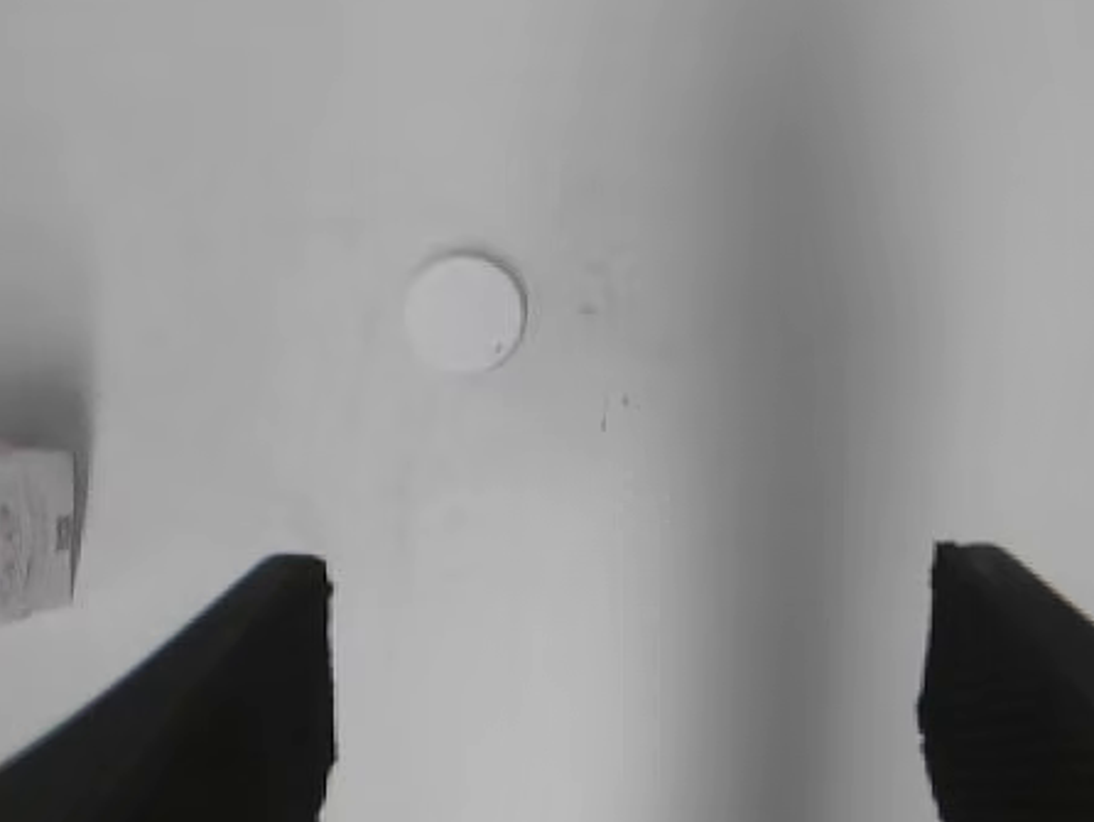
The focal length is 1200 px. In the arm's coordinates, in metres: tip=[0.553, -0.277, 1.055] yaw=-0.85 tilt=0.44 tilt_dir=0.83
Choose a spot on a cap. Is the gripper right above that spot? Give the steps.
Cap: at (462, 312)
Where the gripper would land: (663, 471)
Offset right in the picture ≈ -0.064 m
Offset up in the picture ≈ 0.053 m
Picture right, in the arm's axes = (cos(yaw), sin(yaw)) = (cos(-0.85), sin(-0.85)) = (0.660, -0.751)
Picture up, in the arm's axes = (-sin(yaw), cos(yaw)) = (0.751, 0.660)
Move = offset right × picture right + offset up × picture up = -0.064 × (0.660, -0.751) + 0.053 × (0.751, 0.660) = (-0.002, 0.083) m
New position = tip + move = (0.553, -0.277) + (-0.002, 0.083) = (0.551, -0.194) m
Distance to move = √((-0.002)² + 0.083²) = 0.083 m
Lined up (within 0.02 m)? 0.083 ≥ 0.02, so no
